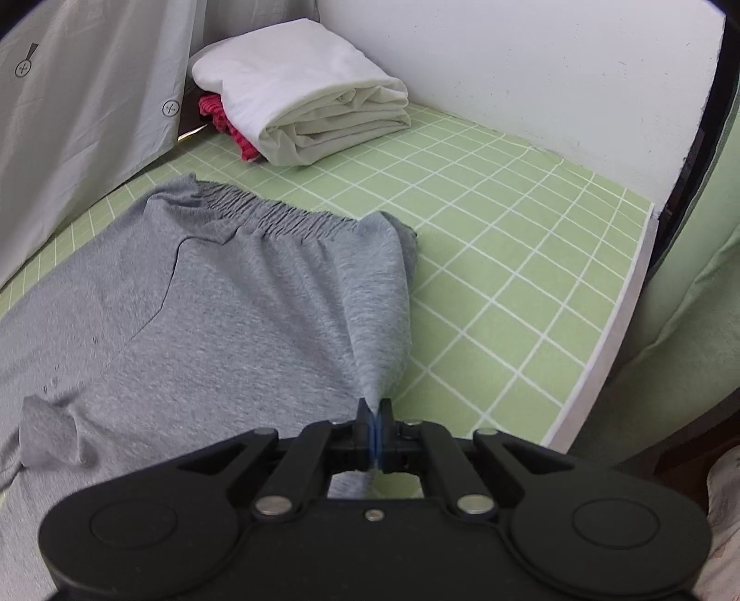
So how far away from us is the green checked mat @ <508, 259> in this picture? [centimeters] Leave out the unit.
27
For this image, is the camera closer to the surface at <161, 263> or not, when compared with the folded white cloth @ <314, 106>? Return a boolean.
true
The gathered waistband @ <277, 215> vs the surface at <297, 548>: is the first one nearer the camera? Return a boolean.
false
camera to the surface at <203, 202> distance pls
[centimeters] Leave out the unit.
31
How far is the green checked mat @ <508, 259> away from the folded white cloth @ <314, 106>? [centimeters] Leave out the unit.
26
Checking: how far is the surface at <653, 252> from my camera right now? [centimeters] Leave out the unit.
28
